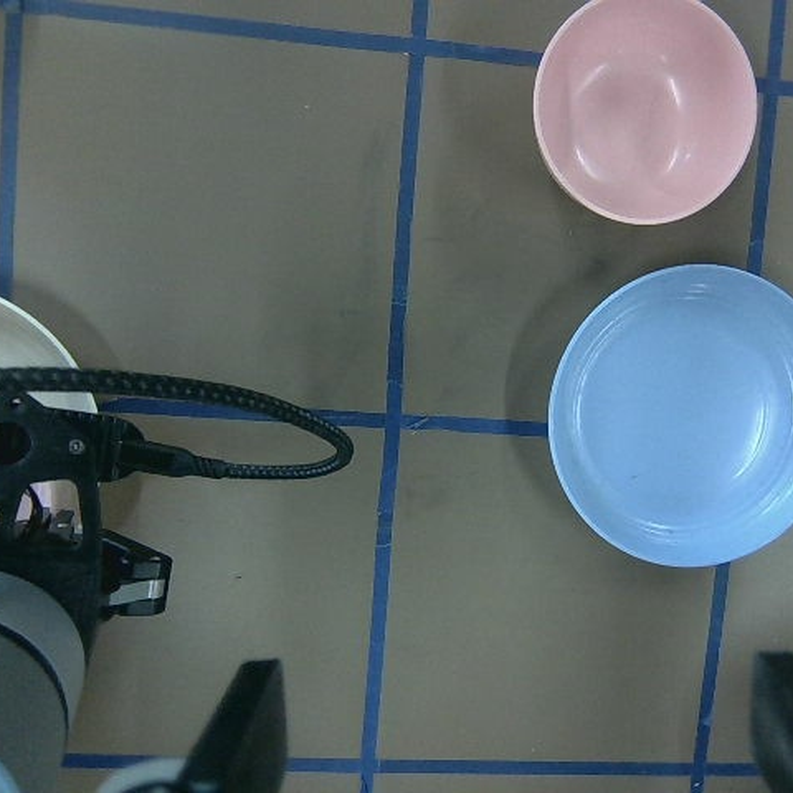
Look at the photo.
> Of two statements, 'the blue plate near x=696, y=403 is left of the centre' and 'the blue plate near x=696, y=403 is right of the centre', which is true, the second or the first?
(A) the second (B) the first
(A) the second
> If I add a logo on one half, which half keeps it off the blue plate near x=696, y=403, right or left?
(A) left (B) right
(A) left
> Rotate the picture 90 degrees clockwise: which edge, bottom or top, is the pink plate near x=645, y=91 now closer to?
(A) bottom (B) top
(A) bottom
